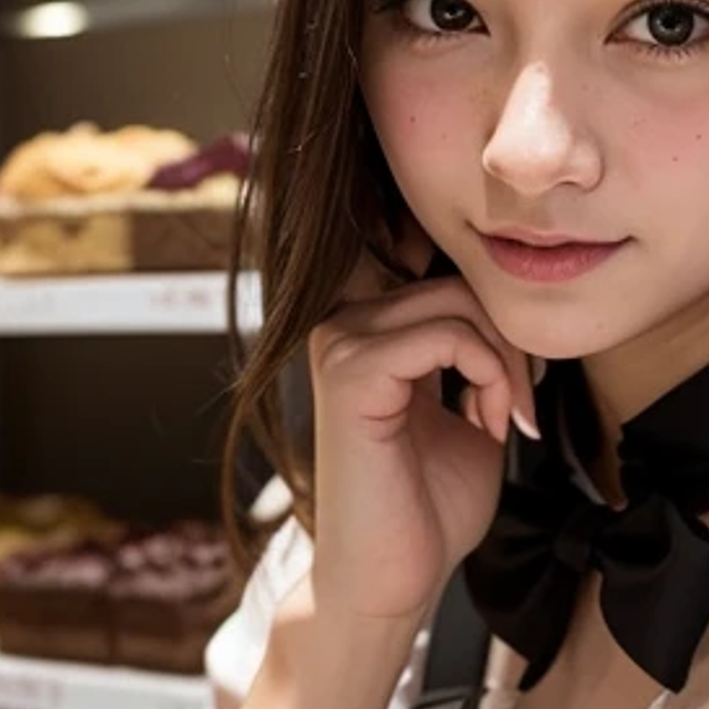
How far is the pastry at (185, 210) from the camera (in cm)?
276.4
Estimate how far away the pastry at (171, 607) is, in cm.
278.3
